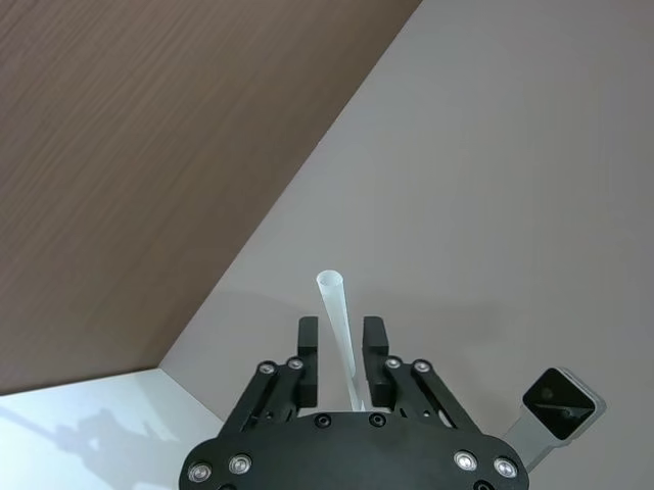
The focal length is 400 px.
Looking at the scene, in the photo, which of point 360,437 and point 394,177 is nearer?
point 360,437

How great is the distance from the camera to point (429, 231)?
2.228 feet

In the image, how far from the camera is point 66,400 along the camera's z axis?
1.734 ft

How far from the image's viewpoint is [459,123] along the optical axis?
2.229 ft

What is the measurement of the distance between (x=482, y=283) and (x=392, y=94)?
1.191ft

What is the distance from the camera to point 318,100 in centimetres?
68.2

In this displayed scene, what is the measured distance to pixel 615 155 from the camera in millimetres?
613

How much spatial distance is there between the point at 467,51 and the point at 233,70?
43.3 cm

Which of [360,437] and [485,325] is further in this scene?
[485,325]

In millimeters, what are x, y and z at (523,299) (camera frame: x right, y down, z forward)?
(312, 83, 632)

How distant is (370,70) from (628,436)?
0.752 m

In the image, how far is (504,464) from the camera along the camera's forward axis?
0.113m

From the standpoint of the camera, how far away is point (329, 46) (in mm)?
608

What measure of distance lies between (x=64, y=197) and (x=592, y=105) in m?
0.734

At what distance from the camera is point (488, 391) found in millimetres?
632

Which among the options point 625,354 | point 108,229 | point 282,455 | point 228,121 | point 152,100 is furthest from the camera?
point 625,354

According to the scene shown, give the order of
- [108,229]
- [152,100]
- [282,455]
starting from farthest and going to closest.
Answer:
[108,229] > [152,100] > [282,455]

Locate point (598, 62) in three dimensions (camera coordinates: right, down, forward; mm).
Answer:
(431, -291, 629)

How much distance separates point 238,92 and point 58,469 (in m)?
0.468

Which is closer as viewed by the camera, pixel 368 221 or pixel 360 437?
pixel 360 437

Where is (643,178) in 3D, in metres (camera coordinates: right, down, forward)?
(0.479, -0.104, 0.601)

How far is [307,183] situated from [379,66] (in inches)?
9.75

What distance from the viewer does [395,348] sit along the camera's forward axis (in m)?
0.684
